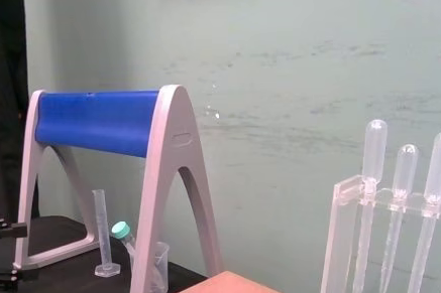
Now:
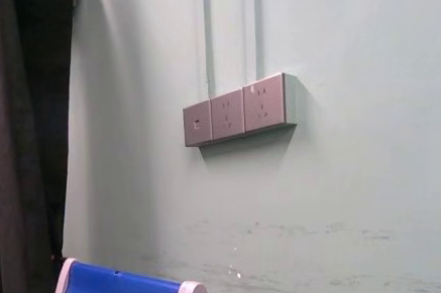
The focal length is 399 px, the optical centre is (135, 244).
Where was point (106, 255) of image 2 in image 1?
hidden
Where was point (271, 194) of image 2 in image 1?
[255, 16]
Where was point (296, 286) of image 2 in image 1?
[276, 119]
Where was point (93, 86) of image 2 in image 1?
out of view
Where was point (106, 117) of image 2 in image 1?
out of view
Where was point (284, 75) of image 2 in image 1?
out of view
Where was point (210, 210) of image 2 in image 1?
[187, 45]
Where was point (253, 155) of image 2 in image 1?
out of view
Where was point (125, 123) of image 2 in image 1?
out of view
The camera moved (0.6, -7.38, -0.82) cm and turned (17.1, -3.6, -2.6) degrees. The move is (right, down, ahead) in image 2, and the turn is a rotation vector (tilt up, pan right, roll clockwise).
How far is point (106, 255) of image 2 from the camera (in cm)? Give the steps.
Match in image 1: hidden, so can't triangulate
Depth ≈ 130.7 cm
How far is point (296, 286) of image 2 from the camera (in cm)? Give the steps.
Match in image 1: (276, 119)
Lens distortion: small
Without the rotation = (276, 119) rotated by (-17.1, 3.6, 2.6) degrees = (301, 247)
Disparity in y = 247 - 286 = -39 px
Pixels from centre = 247 - 244 = 3 px
Depth = (focal length · move down - pixels from centre · move ahead) / disparity = (399 · (-7.38) - 3 · (-0.82)) / (-39) = (-2944.62 - (-2.46)) / (-39) = -2942.16 / (-39) = 75.4 cm
